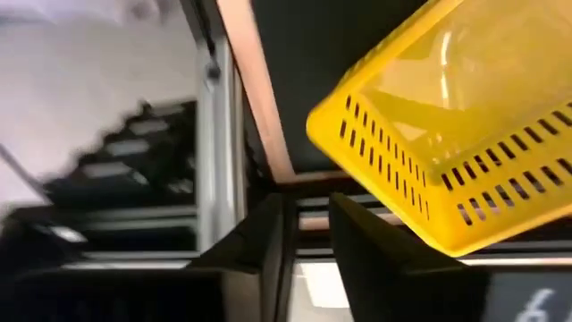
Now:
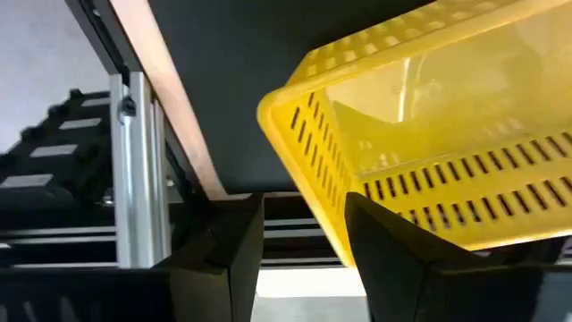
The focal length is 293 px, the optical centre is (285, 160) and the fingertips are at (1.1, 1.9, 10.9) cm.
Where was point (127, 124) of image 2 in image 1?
[211, 93]
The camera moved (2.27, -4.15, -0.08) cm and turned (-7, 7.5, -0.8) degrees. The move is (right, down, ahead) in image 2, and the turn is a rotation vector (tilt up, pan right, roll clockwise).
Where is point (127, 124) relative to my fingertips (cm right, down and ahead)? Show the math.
Match in image 1: (211, 93)
Lens distortion: small
Without the rotation = (211, 93) rotated by (7, -7.5, 0.8) degrees = (166, 49)
Disparity in y = 49 - 124 = -75 px
Pixels from centre = 49 - 160 = -111 px
Depth = (focal length * move down - pixels from centre * move ahead) / disparity = (293 * (-4.15) - (-111) * (-0.08)) / (-75) = (-1215.95 - 8.88) / (-75) = -1224.83 / (-75) = 16.3 cm
Right of the camera = (x - centre x) * depth / focal length = (127 - 285) * 16.3 / 293 = -8.8 cm
Down from the camera = (y - centre y) * depth / focal length = (124 - 160) * 16.3 / 293 = -2.0 cm
Offset = (right, down, depth) - fingertips = (-8.8, -2.0, 16.3) - (1.1, 1.9, 10.9) = (-9.9, -3.9, 5.4) cm
Would closing now pinch that exact spot? no
